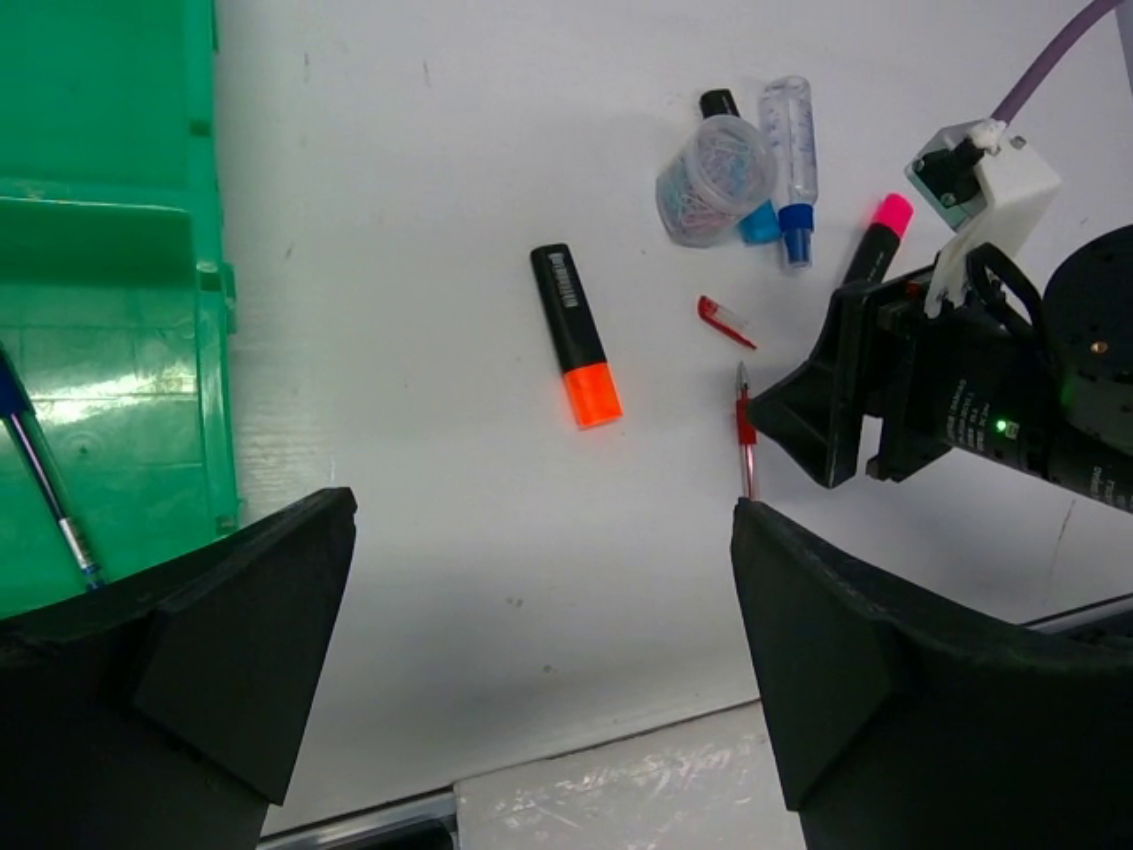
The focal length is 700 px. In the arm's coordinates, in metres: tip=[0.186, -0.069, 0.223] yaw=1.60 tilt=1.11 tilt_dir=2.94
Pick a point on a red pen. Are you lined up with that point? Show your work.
Red pen: at (749, 461)
Where the gripper would land if lowered straight down: (377, 534)
Gap right in the picture ≈ 0.227 m
Gap up in the picture ≈ 0.049 m
Picture right, in the arm's axes = (cos(yaw), sin(yaw)) = (cos(1.60), sin(1.60)) = (-0.029, 1.000)
Picture up, in the arm's axes = (-sin(yaw), cos(yaw)) = (-1.000, -0.029)
Move = gap right × picture right + gap up × picture up = 0.227 × (-0.029, 1.000) + 0.049 × (-1.000, -0.029) = (-0.056, 0.226) m
Goal = tip + move = (0.186, -0.069) + (-0.056, 0.226) = (0.130, 0.157) m
Distance to move = √((-0.056)² + 0.226²) = 0.233 m
Lined up (within 0.02 m)? 0.233 ≥ 0.02, so no
